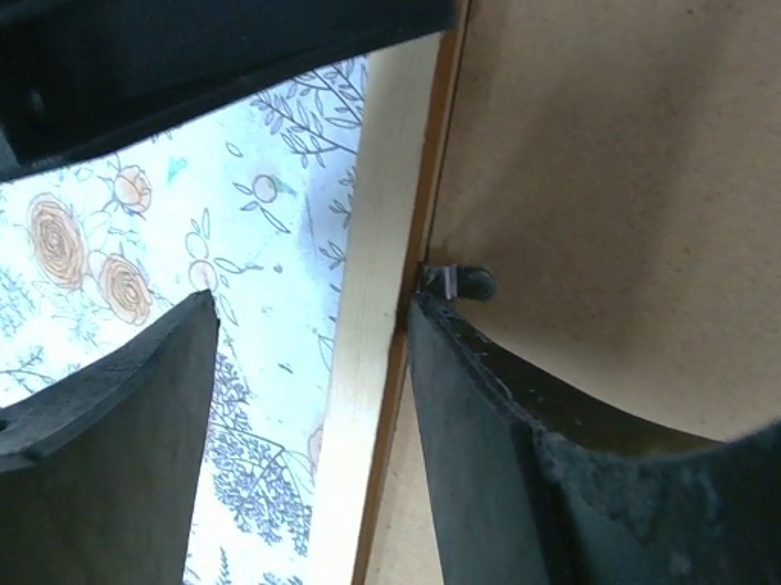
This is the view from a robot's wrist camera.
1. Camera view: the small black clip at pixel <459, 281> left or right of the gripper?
right
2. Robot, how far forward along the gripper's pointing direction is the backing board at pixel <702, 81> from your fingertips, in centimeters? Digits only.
0.6
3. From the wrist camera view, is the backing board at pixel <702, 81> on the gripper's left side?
no
